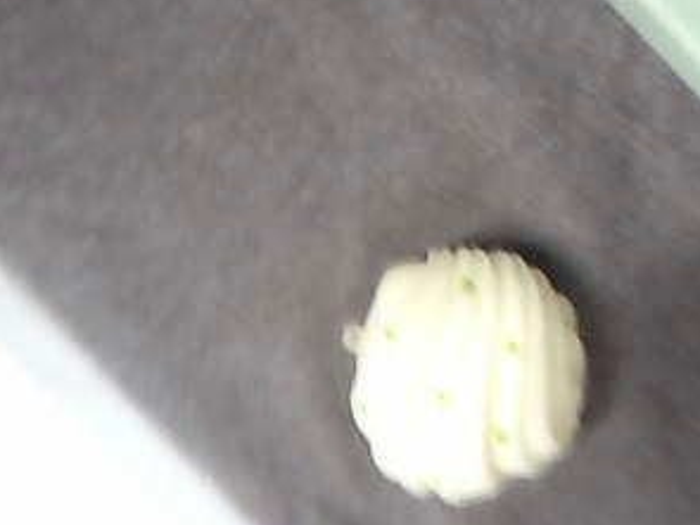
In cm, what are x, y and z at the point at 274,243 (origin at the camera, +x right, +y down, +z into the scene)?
(-1.9, -0.5, 26.8)

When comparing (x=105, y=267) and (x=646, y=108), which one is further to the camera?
(x=105, y=267)

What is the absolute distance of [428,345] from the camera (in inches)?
9.30

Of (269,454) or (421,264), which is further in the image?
(269,454)

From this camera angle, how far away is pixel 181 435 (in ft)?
0.895

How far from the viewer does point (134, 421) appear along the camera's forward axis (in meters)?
0.275

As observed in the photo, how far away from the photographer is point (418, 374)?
0.237m

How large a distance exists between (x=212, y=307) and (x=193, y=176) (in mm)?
33

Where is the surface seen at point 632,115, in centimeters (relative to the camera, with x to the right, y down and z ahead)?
(6.7, -3.5, 25.3)

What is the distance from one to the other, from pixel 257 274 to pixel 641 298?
0.311ft

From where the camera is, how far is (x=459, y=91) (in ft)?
0.853

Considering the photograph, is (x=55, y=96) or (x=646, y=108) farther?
(x=55, y=96)

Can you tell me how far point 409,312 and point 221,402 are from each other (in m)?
0.060

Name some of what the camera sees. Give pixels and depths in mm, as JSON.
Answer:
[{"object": "ridged bun", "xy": [466, 371], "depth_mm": 233}]

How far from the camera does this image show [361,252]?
265mm

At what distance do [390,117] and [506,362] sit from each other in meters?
0.069

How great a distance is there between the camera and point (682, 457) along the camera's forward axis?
0.251 m

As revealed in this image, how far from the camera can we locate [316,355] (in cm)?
26.7
